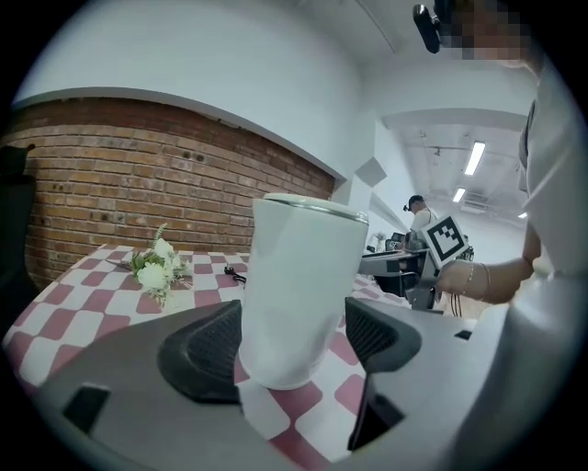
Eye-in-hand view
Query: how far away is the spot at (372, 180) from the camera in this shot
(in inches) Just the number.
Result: 47.2
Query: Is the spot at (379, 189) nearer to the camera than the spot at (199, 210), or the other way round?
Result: spot at (199, 210)
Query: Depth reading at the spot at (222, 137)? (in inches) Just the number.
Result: 23.9
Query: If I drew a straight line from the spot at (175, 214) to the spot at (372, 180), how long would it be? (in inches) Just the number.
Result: 61.4
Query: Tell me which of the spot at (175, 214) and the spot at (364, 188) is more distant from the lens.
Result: spot at (364, 188)
